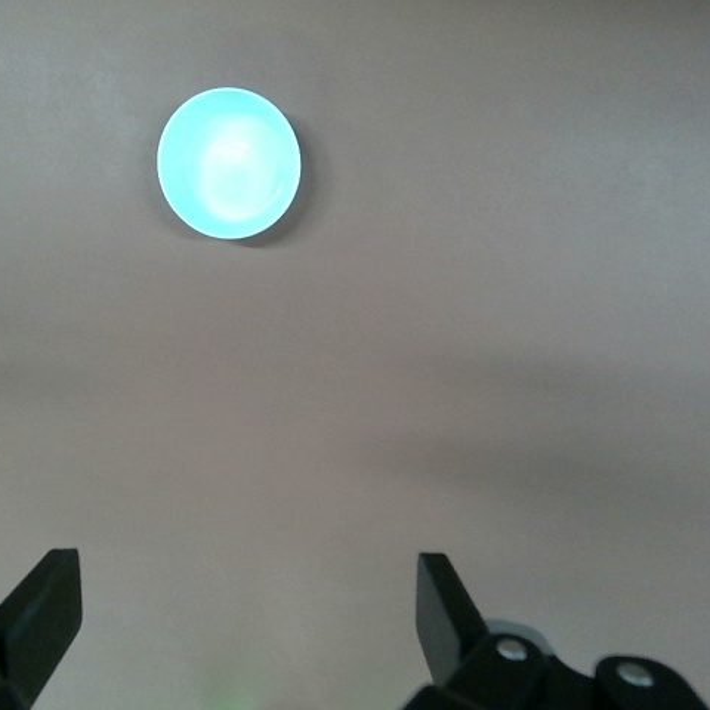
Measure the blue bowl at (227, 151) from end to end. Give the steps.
Real size ≈ 12.2 cm
Edges: (228, 88), (228, 238)
Size in the image = 238 − 88 = 150 px
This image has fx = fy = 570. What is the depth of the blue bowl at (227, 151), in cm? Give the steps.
Distance from the camera = focal length × real size ÷ size in the image = 570 × 12.2 ÷ 150 = 46.4 cm
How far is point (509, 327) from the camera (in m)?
0.531
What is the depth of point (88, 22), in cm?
49.2
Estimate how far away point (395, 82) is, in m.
0.487
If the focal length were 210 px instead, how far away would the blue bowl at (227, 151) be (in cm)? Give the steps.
Distance from the camera = focal length × real size ÷ size in the image = 210 × 12.2 ÷ 150 = 17.1 cm
